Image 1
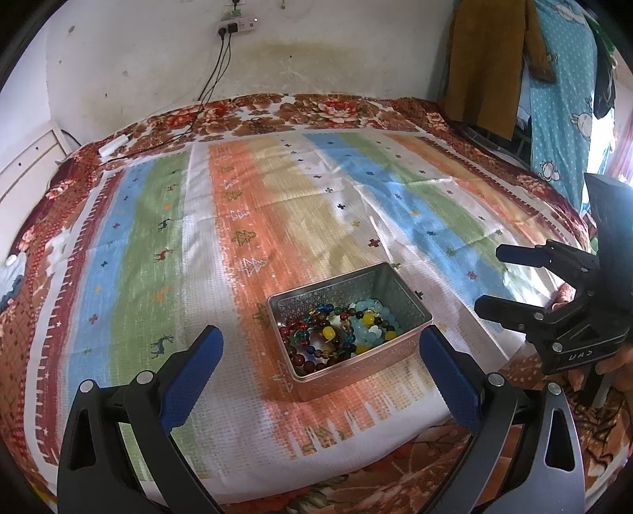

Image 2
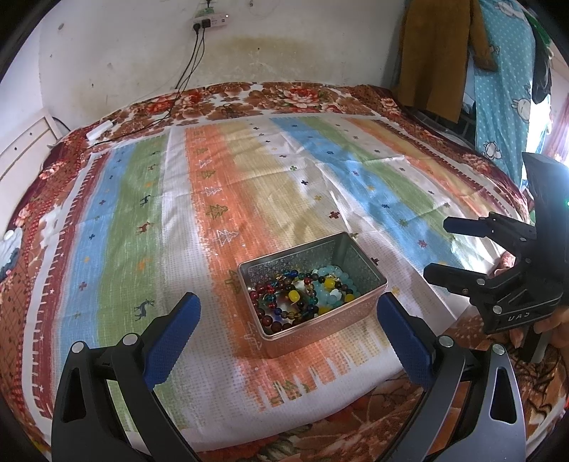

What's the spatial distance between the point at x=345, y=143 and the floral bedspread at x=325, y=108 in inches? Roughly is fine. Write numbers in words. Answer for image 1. Thirteen inches
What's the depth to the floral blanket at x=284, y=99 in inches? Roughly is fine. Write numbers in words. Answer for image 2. Thirty-five inches
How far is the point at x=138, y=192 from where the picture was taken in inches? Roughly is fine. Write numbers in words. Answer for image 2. Sixteen inches
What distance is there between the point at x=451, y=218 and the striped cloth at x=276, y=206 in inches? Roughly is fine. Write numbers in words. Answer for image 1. Fifteen inches
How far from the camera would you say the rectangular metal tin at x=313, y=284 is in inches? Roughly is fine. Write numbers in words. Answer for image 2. Eleven inches
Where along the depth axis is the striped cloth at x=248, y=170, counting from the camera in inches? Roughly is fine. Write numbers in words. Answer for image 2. Nineteen inches
